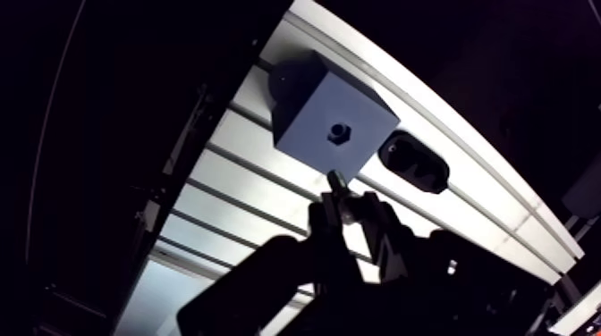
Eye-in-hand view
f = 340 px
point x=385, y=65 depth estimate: 309 millimetres
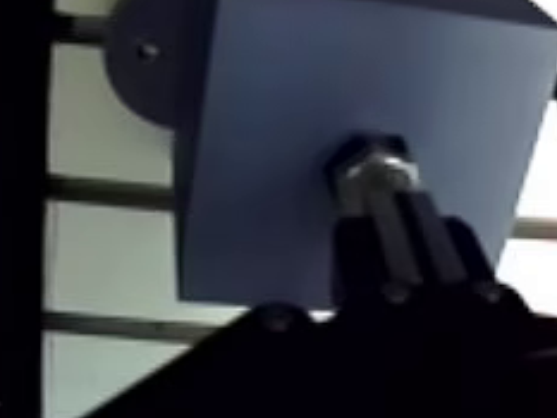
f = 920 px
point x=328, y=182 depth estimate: 196 millimetres
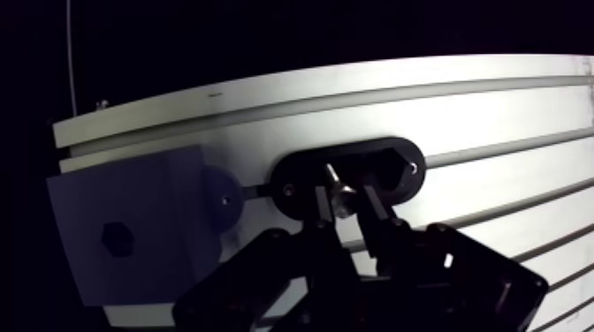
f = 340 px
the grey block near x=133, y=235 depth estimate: 152 millimetres
